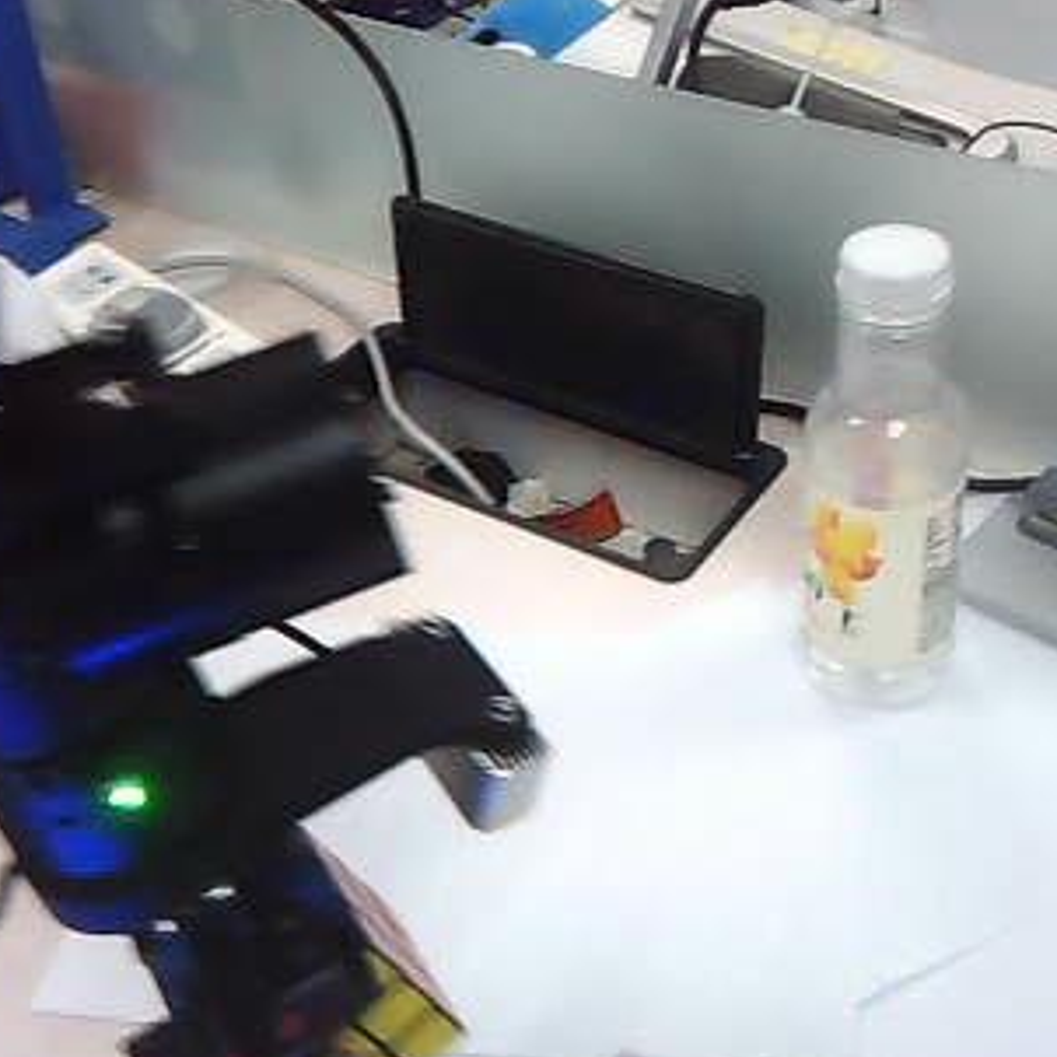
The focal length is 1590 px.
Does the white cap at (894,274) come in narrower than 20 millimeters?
Nope
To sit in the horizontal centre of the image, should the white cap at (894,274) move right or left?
Left
